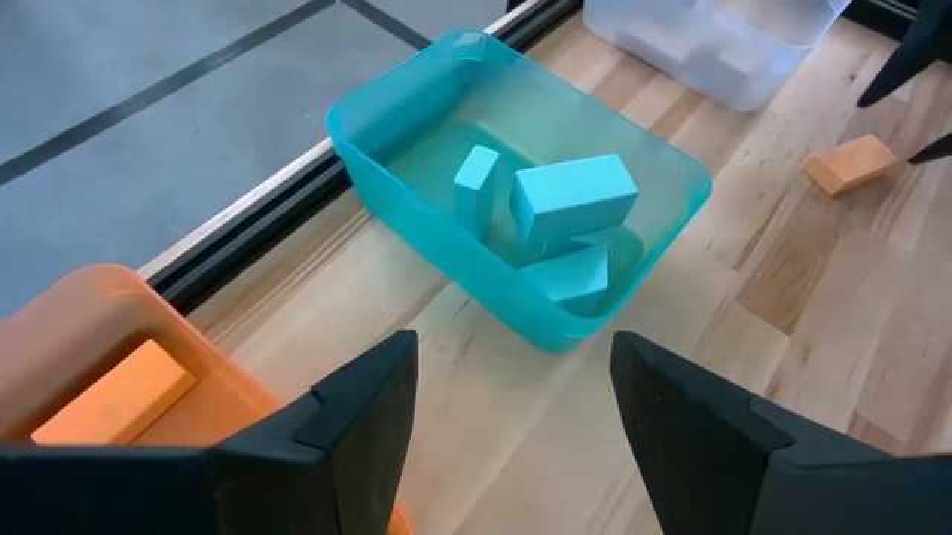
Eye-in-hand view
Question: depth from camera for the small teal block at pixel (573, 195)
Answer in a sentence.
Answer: It's 250mm away.

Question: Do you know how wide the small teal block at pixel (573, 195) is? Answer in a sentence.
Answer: I'd estimate 39mm.

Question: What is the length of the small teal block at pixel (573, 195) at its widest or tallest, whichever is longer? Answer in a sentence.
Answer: It's about 66mm long.

